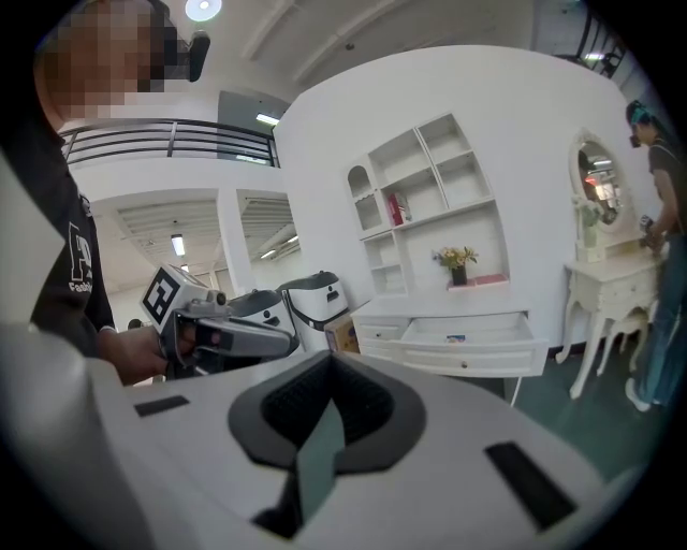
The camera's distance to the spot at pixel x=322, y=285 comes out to one hundred forty-three centimetres.
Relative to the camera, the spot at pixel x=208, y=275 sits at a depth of five hundred seventeen centimetres.
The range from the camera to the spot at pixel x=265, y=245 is five hundred twenty-two centimetres.
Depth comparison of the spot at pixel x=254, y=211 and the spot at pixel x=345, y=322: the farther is the spot at pixel x=254, y=211.
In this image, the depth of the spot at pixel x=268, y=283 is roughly six hundred twenty-four centimetres.
